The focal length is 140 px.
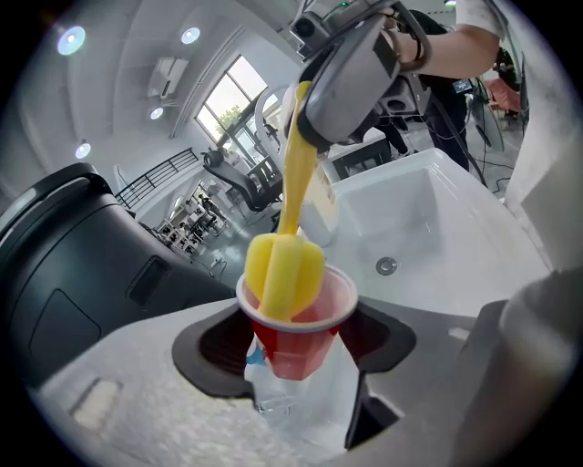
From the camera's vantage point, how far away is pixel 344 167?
3.016 ft

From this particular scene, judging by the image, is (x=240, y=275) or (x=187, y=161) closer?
(x=240, y=275)

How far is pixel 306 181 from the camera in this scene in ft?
0.212

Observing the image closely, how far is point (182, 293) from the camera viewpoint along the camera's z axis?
267mm

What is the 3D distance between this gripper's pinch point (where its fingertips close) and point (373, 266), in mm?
357

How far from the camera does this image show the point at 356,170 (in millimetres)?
930

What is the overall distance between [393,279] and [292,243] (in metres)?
0.403

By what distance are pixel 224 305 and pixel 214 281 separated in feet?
1.330

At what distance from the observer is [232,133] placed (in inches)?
164.75

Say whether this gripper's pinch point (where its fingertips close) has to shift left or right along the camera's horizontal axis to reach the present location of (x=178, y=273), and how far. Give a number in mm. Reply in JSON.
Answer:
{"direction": "left", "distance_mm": 307}

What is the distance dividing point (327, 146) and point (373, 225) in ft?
1.508

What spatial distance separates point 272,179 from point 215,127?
201.55 inches

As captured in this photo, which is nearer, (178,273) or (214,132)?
(178,273)

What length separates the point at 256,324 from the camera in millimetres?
70

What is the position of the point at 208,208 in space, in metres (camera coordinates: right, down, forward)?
(-2.923, -0.693, 4.221)

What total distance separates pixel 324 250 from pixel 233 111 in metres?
5.624

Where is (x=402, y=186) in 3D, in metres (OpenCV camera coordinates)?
(0.332, -0.130, 0.350)

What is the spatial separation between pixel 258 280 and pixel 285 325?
0.090 ft

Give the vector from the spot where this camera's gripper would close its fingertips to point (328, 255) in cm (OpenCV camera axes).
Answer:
(7.1, 0.9, 19.8)

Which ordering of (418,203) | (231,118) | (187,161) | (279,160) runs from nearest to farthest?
(279,160) → (418,203) → (231,118) → (187,161)

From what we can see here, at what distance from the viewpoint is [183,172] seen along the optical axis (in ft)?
14.477

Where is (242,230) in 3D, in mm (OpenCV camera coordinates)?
(-1005, 30, 2601)

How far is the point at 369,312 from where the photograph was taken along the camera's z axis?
6.8 cm

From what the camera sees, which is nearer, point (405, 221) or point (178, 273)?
point (178, 273)

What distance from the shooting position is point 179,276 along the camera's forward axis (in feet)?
0.934

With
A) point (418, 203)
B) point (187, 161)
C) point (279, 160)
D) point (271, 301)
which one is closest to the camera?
point (271, 301)

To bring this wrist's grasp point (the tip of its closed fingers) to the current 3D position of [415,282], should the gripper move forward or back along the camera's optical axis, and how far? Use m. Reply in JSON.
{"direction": "forward", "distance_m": 0.166}
